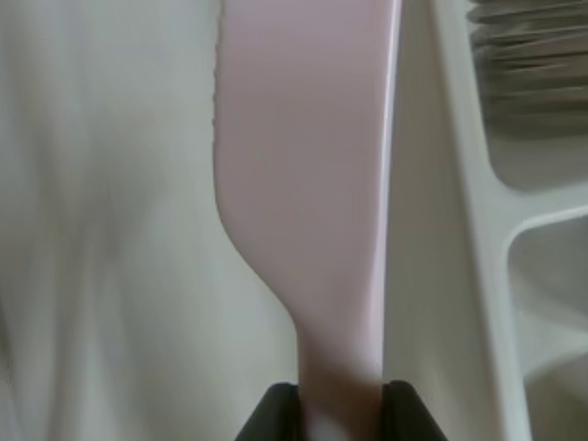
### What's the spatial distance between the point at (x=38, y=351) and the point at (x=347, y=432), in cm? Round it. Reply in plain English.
The estimated distance from the point at (x=347, y=432) to the point at (x=38, y=351) is 8cm.

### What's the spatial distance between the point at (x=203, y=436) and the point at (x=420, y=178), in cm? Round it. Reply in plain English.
The estimated distance from the point at (x=420, y=178) to the point at (x=203, y=436) is 8cm.

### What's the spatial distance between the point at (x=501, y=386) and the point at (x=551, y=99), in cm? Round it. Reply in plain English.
The estimated distance from the point at (x=551, y=99) to the point at (x=501, y=386) is 8cm.

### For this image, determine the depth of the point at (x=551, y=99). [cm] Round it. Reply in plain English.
The z-distance from the camera to the point at (x=551, y=99) is 15cm.

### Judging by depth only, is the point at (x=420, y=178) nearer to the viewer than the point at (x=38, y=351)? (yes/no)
yes

